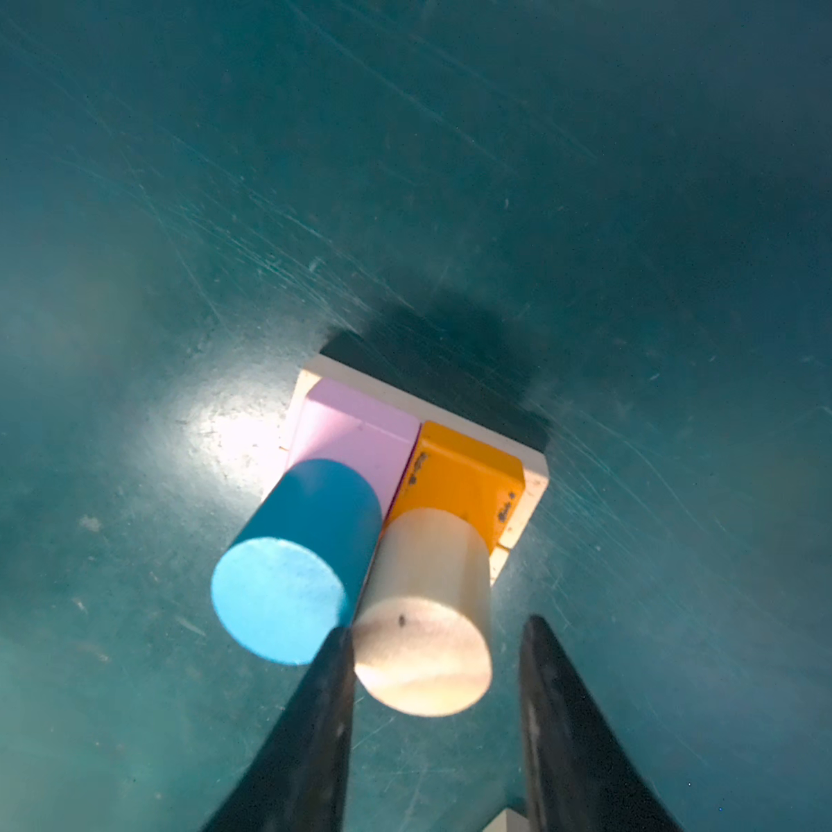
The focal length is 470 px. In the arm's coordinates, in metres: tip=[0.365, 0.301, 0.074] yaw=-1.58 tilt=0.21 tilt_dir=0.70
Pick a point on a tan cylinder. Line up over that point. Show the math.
Tan cylinder: at (423, 612)
Spot straight below the gripper: (420, 647)
Offset right in the image ≈ 0.001 m
Offset up in the image ≈ 0.009 m
Image right, in the arm's axes = (cos(yaw), sin(yaw)) = (cos(-1.58), sin(-1.58)) = (-0.009, -1.000)
Image up, in the arm's axes = (-sin(yaw), cos(yaw)) = (1.000, -0.009)
Move = offset right × image right + offset up × image up = 0.001 × (-0.009, -1.000) + 0.009 × (1.000, -0.009) = (0.009, -0.001) m
New position = tip + move = (0.365, 0.301) + (0.009, -0.001) = (0.374, 0.300) m
Distance to move = √(0.009² + (-0.001)²) = 0.009 m
Lined up before the move (within 0.02 m)? 0.009 < 0.02, so yes
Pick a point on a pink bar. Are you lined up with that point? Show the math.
Pink bar: at (359, 425)
Spot straight below the gripper: (420, 647)
Offset right in the image ≈ -0.018 m
Offset up in the image ≈ 0.033 m
Image right, in the arm's axes = (cos(yaw), sin(yaw)) = (cos(-1.58), sin(-1.58)) = (-0.009, -1.000)
Image up, in the arm's axes = (-sin(yaw), cos(yaw)) = (1.000, -0.009)
Move = offset right × image right + offset up × image up = -0.018 × (-0.009, -1.000) + 0.033 × (1.000, -0.009) = (0.033, 0.018) m
New position = tip + move = (0.365, 0.301) + (0.033, 0.018) = (0.398, 0.319) m
Distance to move = √(0.033² + 0.018²) = 0.038 m
Lined up (within 0.02 m)? 0.038 ≥ 0.02, so no
